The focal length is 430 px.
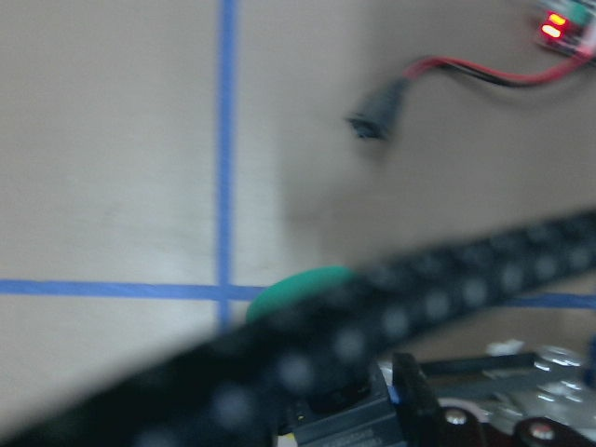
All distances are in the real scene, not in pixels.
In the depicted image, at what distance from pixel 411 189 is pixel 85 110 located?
198 millimetres

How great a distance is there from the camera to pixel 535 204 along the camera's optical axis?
258mm

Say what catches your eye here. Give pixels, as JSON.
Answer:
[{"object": "green-capped button", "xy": [298, 284]}]

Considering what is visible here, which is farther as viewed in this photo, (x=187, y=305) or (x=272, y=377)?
(x=187, y=305)

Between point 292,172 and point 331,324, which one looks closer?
point 331,324

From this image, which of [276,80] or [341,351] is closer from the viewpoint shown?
[341,351]

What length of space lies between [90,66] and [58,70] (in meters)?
0.020

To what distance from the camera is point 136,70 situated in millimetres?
250

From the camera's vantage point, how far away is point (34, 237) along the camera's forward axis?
26.8cm

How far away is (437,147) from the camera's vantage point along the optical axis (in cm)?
25.3

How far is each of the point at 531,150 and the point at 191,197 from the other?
0.203 meters

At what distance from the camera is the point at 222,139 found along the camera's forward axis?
0.837 feet

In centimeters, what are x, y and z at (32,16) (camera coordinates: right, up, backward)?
(-15.4, 12.0, -24.6)

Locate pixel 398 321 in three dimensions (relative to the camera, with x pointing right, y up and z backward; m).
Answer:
(0.026, -0.026, -0.115)

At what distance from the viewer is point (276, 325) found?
0.341ft

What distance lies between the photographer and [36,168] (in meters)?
0.261

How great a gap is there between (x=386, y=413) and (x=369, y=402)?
1.6 centimetres

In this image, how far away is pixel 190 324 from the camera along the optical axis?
0.275m
